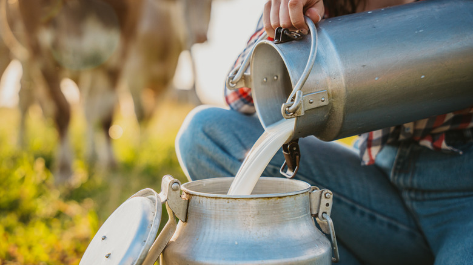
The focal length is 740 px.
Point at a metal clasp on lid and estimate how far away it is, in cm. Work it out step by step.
Position in the image: (324, 215)
Edge pixels: (316, 187), (337, 261)
Span in the image = √((337 - 316)² + (261 - 187)²) = 77 px
True span ≈ 10.7 cm
Distance from the camera = focal length × true span / span in the image = 740 × 10.7 / 77 = 102.8 cm
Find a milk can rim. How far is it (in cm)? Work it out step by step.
Position in the image: (247, 196)
Edge pixels: (181, 189), (310, 187)
Span in the image = √((310 - 181)² + (189 - 187)²) = 129 px
True span ≈ 17.6 cm
Distance from the camera = focal length × true span / span in the image = 740 × 17.6 / 129 = 101.0 cm
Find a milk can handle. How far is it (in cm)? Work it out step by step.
Position in the image: (299, 85)
Edge pixels: (285, 115), (315, 25)
Span in the image = √((315 - 285)² + (115 - 25)²) = 95 px
True span ≈ 12.6 cm
Distance from the camera = focal length × true span / span in the image = 740 × 12.6 / 95 = 98.1 cm
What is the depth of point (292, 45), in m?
1.039
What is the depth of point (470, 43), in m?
1.071
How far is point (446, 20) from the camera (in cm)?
108.1
